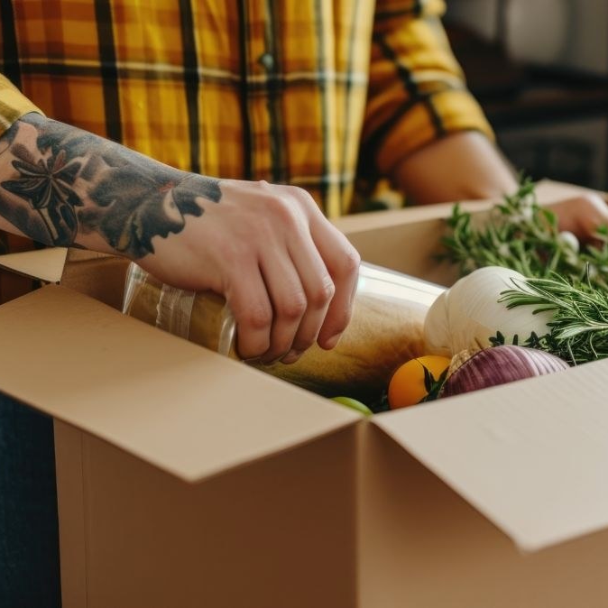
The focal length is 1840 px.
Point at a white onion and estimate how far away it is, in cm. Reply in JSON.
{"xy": [481, 314], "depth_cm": 124.6}
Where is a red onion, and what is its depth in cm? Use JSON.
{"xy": [500, 368], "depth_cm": 114.2}
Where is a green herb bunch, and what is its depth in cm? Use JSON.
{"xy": [564, 252], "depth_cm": 145.9}
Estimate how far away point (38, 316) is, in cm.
115.3
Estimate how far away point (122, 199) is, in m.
1.189
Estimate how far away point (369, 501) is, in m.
1.032
